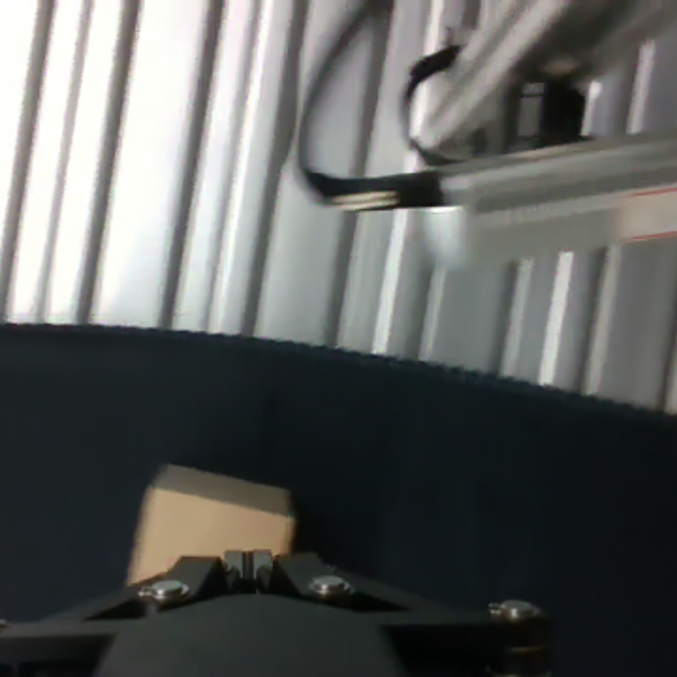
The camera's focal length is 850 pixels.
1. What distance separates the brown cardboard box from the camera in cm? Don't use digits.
Thirty-five centimetres
